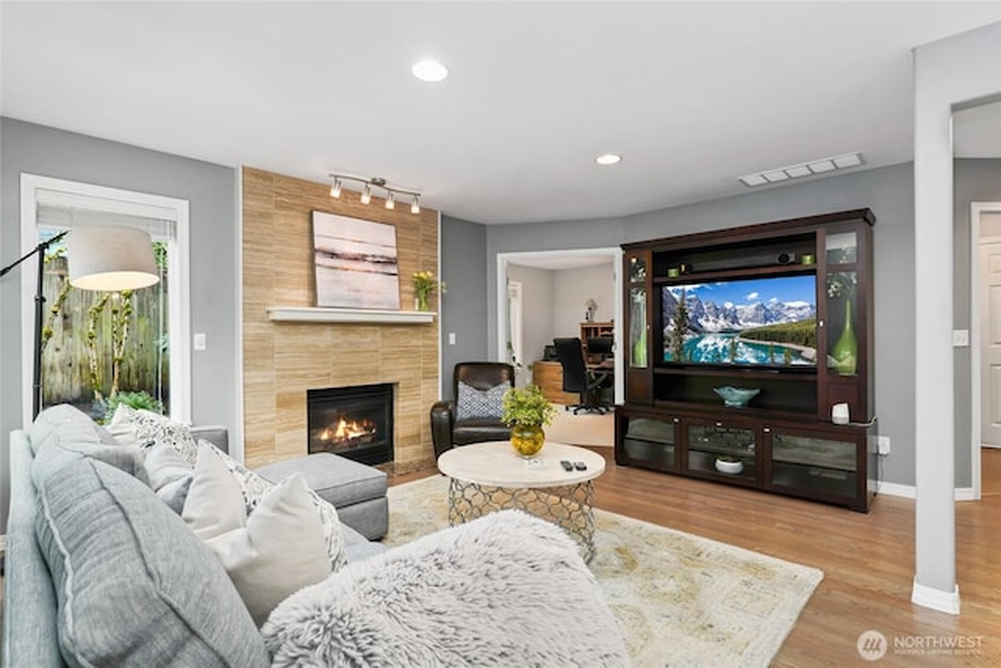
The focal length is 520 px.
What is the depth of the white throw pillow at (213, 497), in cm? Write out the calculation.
Edges: (205, 442), (205, 541)
Actual size ~ 24.0 cm
Size in the image = 541 - 442 = 99 px
Distance from the camera = focal length * actual size / size in the image = 520 * 24.0 / 99 = 126.1 cm
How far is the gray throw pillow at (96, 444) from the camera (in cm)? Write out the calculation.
Edges: (27, 434), (142, 455)
Actual size ~ 37.8 cm
Size in the image = sqrt((142 - 27)**2 + (455 - 434)**2) = 117 px
Distance from the camera = focal length * actual size / size in the image = 520 * 37.8 / 117 = 168.0 cm
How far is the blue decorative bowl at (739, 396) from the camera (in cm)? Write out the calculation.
Edges: (713, 389), (759, 394)
Actual size ~ 38.9 cm
Size in the image = sqrt((759 - 713)**2 + (394 - 389)**2) = 46 px
Distance from the camera = focal length * actual size / size in the image = 520 * 38.9 / 46 = 439.7 cm
